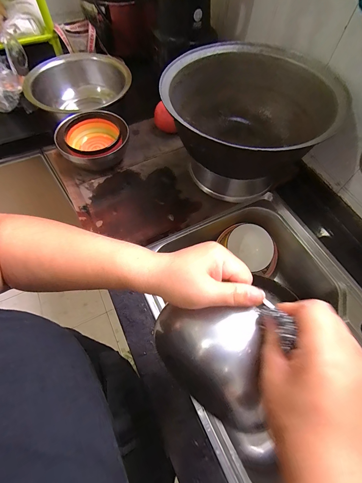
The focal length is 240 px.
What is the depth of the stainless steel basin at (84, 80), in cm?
74.2
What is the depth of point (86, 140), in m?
0.587
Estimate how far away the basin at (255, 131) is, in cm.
52.8
